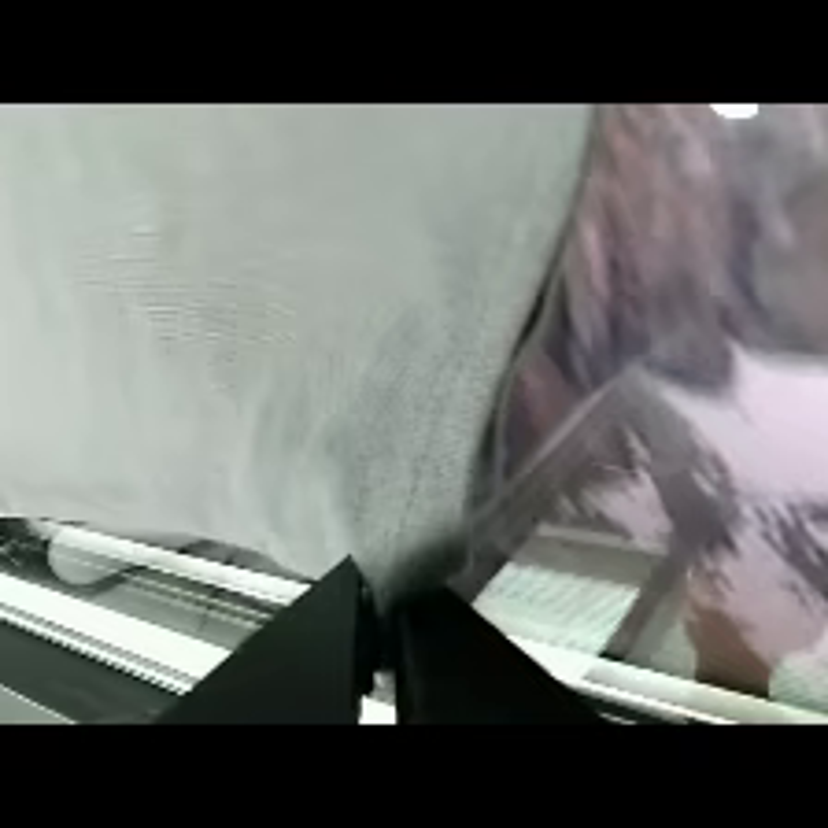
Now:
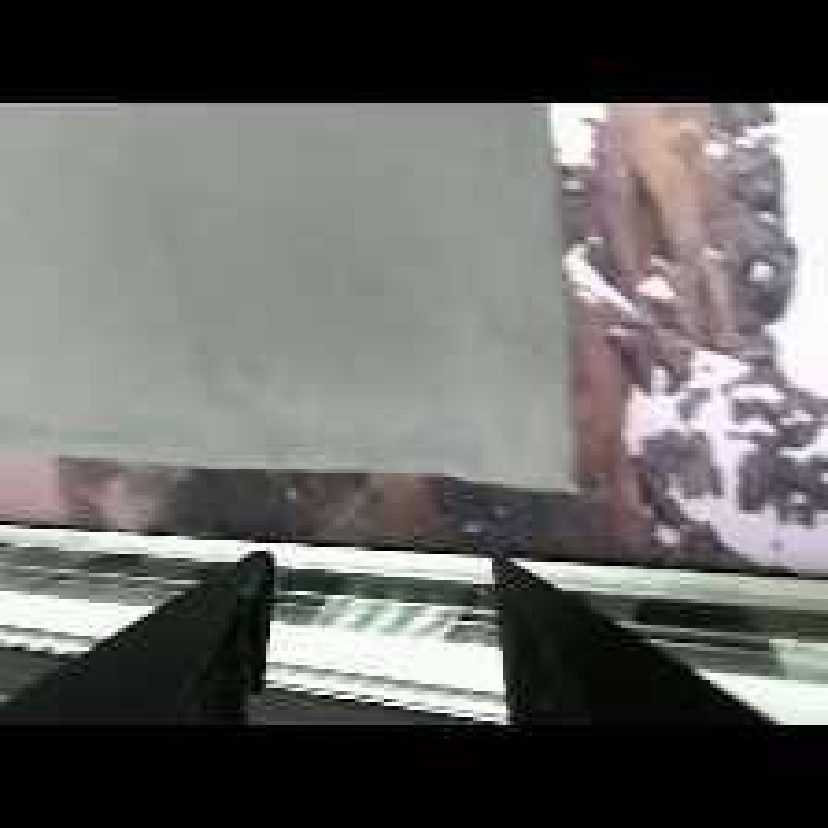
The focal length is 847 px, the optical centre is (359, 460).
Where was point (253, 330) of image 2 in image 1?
[276, 313]
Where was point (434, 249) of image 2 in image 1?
[526, 193]
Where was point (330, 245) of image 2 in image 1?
[369, 188]
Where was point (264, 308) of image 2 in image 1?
[287, 283]
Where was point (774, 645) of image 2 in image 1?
out of view
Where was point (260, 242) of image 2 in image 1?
[273, 183]
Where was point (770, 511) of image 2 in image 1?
out of view
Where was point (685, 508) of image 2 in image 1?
out of view
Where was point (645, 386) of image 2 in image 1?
out of view
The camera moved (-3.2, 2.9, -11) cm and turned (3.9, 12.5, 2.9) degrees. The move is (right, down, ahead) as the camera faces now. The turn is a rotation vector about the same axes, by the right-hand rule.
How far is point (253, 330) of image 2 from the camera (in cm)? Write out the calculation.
Match in image 1: (276, 313)
Lens distortion: small
With the camera's turn undone = (276, 313) rotated by (-3.9, -12.5, -2.9) degrees = (78, 376)
Parallax in x = 78 - 253 = -175 px
Pixels from centre = 78 - 359 = -281 px
Depth = (focal length * move right - pixels from centre * move ahead) / parallax = (847 * (-3.2) - (-281) * (-11)) / (-175) = (-2710.4 - 3091) / (-175) = -5801.4 / (-175) = 33.2 cm
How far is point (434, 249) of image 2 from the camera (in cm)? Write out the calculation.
Match in image 1: (526, 193)
Lens distortion: small
With the camera's turn undone = (526, 193) rotated by (-3.9, -12.5, -2.9) degrees = (326, 256)
Parallax in x = 326 - 434 = -108 px
Pixels from centre = 326 - 359 = -33 px
Depth = (focal length * move right - pixels from centre * move ahead) / parallax = (847 * (-3.2) - (-33) * (-11)) / (-108) = (-2710.4 - 363) / (-108) = -3073.4 / (-108) = 28.5 cm
